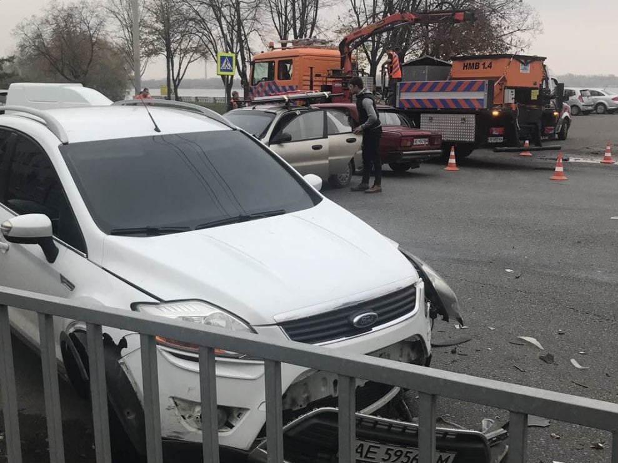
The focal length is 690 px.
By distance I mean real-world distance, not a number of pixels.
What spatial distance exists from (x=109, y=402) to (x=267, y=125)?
8.93 m

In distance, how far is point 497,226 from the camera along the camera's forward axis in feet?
30.3

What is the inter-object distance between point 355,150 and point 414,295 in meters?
9.29

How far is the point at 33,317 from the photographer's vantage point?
2368 mm

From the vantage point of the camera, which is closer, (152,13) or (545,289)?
(545,289)

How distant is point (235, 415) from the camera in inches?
111

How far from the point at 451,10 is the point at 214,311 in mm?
17607

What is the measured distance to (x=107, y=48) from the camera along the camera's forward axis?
51.9m

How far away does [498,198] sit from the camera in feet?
38.7

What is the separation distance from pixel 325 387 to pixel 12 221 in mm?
2026

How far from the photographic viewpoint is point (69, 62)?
50.1 meters

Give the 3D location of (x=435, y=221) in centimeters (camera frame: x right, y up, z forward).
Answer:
(177, 14, 969)

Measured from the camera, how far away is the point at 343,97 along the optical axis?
1999cm

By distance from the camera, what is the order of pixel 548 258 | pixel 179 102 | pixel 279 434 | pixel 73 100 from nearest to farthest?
pixel 279 434
pixel 179 102
pixel 548 258
pixel 73 100

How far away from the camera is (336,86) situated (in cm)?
2049

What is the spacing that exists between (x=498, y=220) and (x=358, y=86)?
3.67 metres

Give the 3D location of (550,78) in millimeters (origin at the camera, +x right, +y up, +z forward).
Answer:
(7155, 4534, 20645)

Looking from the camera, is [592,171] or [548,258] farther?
[592,171]

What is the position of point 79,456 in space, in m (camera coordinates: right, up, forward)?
(-1.14, -1.12, 3.41)

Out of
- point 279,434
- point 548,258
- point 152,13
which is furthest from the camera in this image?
point 152,13

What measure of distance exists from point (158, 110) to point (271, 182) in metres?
1.12

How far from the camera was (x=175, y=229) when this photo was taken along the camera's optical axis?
374 centimetres
